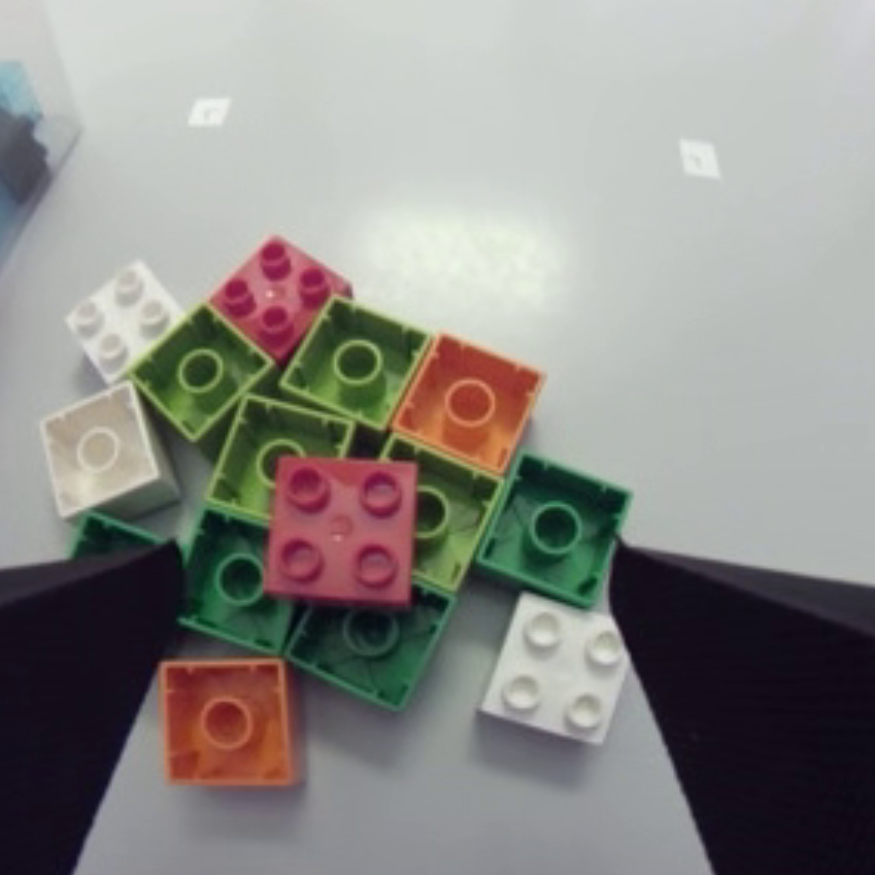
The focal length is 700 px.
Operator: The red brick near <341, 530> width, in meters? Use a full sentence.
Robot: To fit around the red brick near <341, 530>, the fingers should spread 0.031 m.
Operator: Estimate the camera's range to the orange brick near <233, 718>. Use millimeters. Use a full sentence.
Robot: In this image, the depth of the orange brick near <233, 718> is roughly 156 mm.
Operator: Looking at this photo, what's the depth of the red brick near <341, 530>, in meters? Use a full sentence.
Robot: The red brick near <341, 530> sits 0.147 m from the camera.
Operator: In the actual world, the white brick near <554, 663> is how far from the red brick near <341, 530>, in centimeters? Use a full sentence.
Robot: The Euclidean distance from the white brick near <554, 663> to the red brick near <341, 530> measures 6.2 cm.
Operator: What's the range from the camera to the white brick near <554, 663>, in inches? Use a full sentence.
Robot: Along the camera's viewing axis, the white brick near <554, 663> is 6.1 in out.
